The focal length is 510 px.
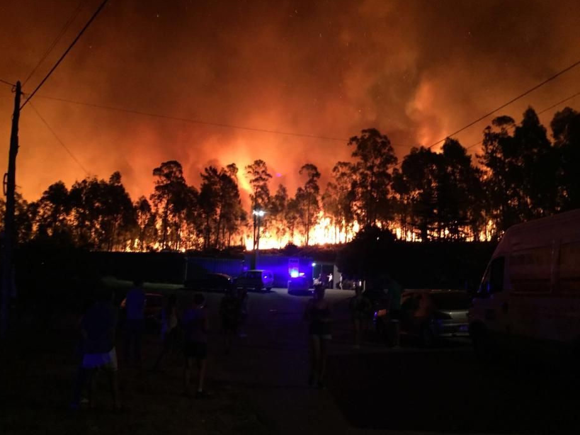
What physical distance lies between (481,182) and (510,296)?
40551 mm

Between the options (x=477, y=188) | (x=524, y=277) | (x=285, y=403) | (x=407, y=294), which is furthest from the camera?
(x=477, y=188)

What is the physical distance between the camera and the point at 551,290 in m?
8.55

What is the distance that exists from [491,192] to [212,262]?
26.1 metres

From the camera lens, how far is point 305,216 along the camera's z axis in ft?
257

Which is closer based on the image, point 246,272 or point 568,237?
point 568,237

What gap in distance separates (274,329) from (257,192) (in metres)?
52.3

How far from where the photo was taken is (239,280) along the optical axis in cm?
3919

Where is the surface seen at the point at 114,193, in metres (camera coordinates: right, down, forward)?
(-25.90, -3.54, 76.03)

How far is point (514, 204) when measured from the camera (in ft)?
142

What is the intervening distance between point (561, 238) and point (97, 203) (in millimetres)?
73623

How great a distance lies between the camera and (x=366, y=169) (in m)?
54.9

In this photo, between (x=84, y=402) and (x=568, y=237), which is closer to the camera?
(x=84, y=402)

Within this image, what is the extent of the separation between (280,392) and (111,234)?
76.3m

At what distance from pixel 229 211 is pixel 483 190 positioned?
35.6 m

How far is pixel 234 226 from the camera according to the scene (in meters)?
77.9

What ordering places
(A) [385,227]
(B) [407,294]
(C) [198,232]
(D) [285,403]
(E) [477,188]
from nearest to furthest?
(D) [285,403], (B) [407,294], (A) [385,227], (E) [477,188], (C) [198,232]

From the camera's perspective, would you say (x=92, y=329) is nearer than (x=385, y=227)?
Yes

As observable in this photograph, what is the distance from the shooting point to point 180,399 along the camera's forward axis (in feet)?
24.2

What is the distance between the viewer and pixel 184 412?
668cm

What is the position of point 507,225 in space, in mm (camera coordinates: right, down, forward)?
(18056, 680, 42741)

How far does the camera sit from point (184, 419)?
6355mm

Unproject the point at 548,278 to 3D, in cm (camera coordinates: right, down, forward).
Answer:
(436, 103, 866)
